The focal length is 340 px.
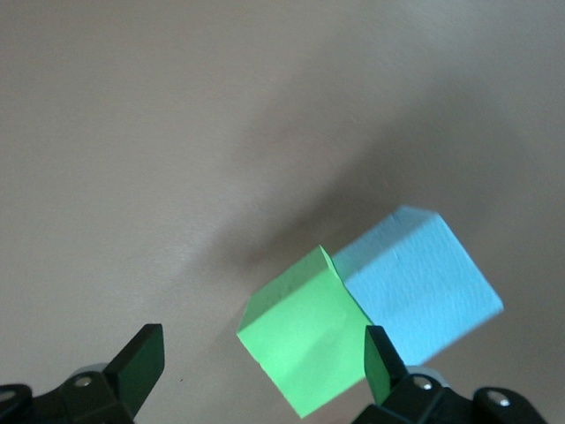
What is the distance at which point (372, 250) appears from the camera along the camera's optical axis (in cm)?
18.9

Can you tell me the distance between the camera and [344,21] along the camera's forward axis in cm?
21.9

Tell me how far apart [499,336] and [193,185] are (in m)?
0.238

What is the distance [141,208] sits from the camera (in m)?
0.235

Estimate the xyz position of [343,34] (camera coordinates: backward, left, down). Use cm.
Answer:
(-22.0, -3.8, -11.7)

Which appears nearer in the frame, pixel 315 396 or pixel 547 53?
pixel 315 396

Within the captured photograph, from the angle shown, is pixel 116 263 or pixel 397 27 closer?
pixel 397 27

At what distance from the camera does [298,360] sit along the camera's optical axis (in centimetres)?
18.1

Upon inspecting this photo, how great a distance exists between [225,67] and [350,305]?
0.550 ft

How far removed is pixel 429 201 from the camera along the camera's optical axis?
0.230m

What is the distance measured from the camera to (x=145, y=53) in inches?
8.84

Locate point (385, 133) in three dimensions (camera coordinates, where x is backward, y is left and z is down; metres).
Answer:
(-0.226, -0.066, -0.054)

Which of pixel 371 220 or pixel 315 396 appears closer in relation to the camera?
pixel 315 396

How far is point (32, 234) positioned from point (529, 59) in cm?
35.5

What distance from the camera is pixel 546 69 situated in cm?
21.9

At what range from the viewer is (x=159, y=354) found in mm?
147

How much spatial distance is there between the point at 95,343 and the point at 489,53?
335mm
